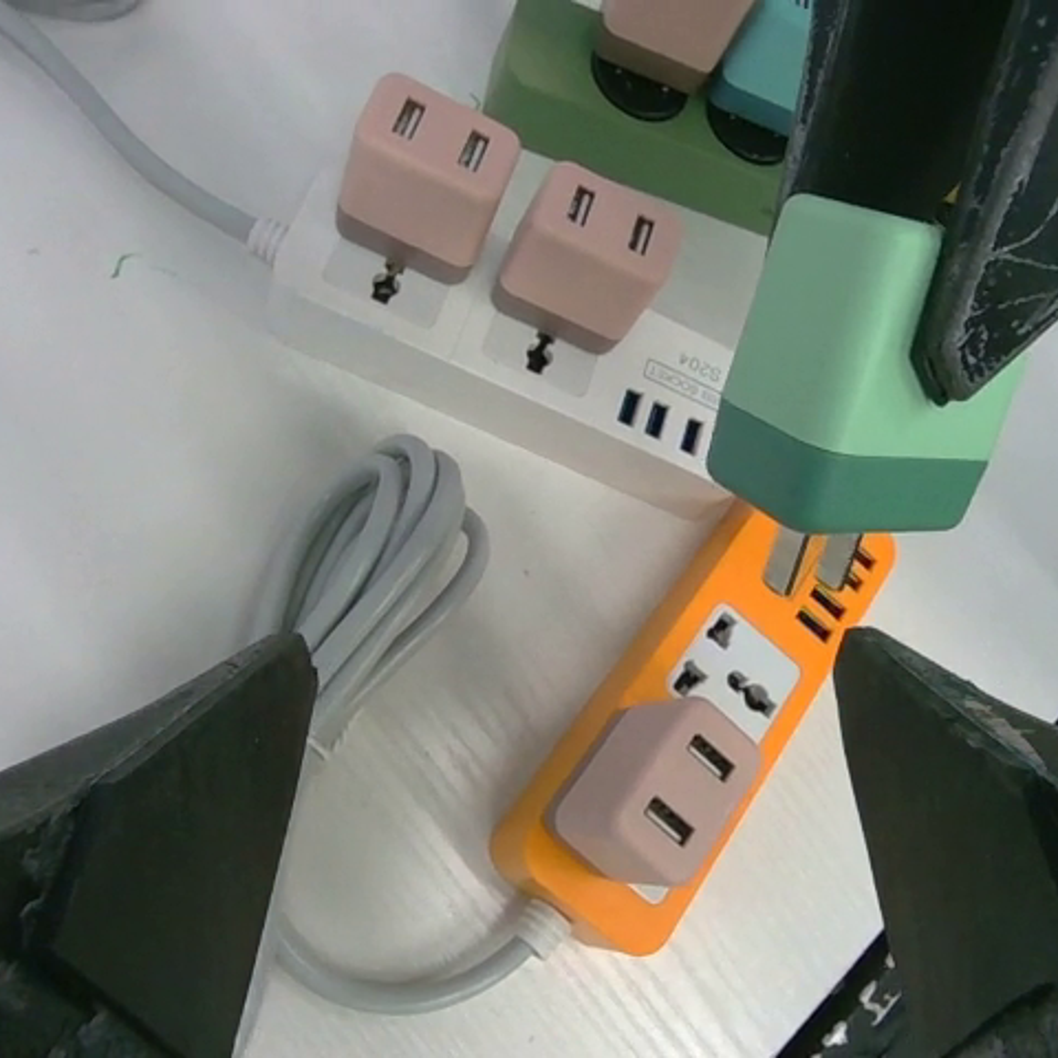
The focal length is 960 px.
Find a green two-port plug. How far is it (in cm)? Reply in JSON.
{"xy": [858, 375], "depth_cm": 12.8}
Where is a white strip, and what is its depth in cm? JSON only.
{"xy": [519, 362], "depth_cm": 28.4}
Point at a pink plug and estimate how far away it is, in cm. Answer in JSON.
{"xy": [662, 787], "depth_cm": 21.4}
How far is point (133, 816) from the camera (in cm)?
8.9
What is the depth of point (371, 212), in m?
0.260
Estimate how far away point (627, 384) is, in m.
0.295
